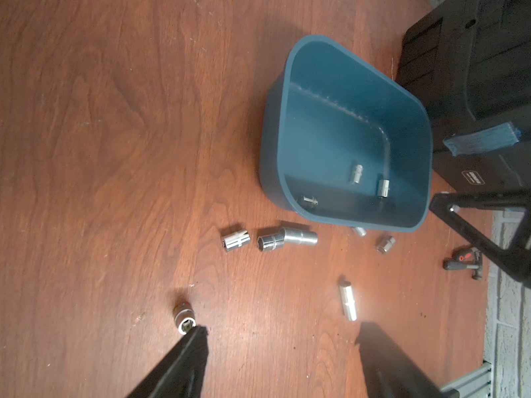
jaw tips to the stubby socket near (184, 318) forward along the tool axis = 6.2 centimetres
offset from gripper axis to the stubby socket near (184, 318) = left by 8.5 centimetres, down by 7.7 centimetres
